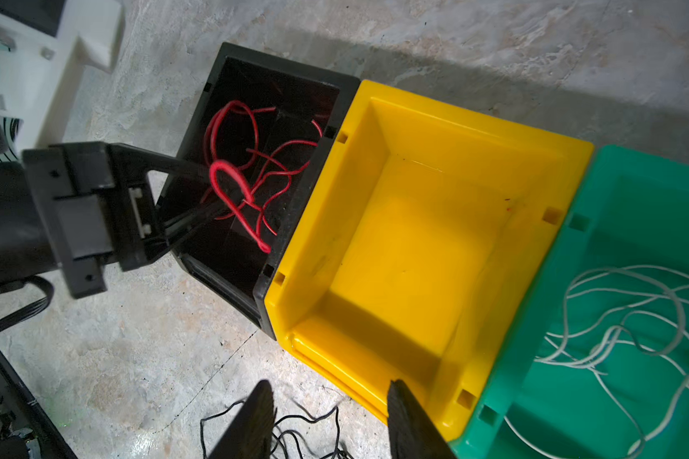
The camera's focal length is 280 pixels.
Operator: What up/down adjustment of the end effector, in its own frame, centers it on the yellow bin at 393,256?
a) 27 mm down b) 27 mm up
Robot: a) 27 mm down
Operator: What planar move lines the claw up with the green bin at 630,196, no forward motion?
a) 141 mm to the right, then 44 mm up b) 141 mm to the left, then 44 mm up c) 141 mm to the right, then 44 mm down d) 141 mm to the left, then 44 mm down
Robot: a) 141 mm to the right, then 44 mm up
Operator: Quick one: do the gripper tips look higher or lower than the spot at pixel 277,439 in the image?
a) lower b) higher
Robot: b) higher
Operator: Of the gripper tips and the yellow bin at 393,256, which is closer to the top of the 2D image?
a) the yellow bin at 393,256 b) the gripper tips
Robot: a) the yellow bin at 393,256
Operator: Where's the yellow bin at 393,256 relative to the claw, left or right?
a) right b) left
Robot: a) right
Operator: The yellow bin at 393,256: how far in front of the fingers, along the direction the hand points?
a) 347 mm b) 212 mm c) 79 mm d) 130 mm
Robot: d) 130 mm
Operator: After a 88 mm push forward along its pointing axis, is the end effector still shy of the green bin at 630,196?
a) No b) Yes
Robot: a) No
